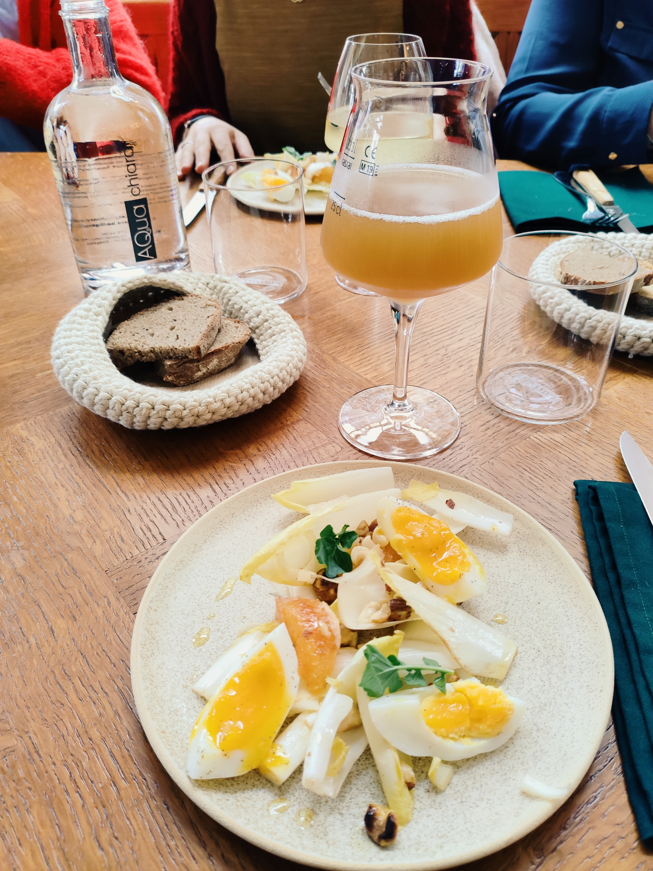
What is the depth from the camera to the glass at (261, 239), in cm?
53.3
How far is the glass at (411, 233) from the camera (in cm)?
35.3
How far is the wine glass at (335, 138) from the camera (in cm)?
51.8
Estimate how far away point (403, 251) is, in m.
0.306
